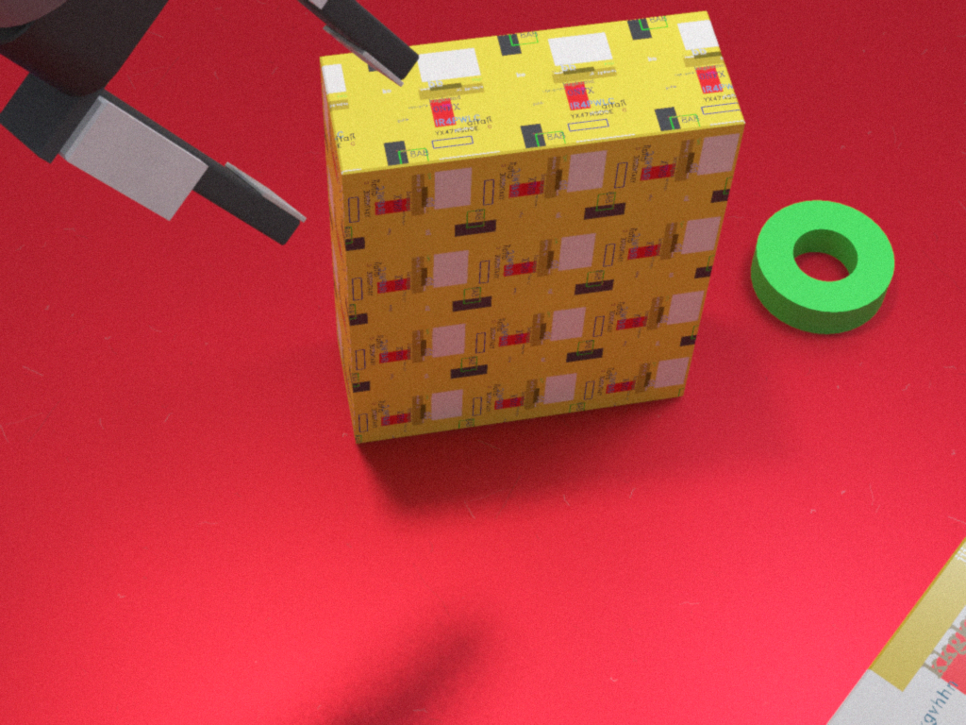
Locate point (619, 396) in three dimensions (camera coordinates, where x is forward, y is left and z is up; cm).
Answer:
(87.7, -6.4, -1.6)

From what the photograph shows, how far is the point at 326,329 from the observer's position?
2.964 ft

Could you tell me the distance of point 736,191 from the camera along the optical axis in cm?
95.8

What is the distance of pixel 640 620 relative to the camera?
0.824 m

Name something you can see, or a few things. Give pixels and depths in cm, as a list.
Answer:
- box (525, 221): 74.8 cm

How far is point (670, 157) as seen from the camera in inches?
28.75

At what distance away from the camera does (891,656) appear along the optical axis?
49.3 cm

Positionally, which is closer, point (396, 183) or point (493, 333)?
point (396, 183)

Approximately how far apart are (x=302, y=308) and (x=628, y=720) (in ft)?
0.851

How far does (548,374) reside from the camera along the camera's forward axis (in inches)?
33.42

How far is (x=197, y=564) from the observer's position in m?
0.833

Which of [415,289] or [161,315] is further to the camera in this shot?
[161,315]

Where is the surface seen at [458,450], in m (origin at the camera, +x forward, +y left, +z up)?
(0.869, 0.011, -0.041)

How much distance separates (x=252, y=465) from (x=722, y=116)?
282 mm

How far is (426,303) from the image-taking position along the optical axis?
2.570 feet

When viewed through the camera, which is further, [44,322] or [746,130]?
[746,130]

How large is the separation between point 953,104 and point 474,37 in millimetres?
258

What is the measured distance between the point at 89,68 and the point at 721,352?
45.8 cm
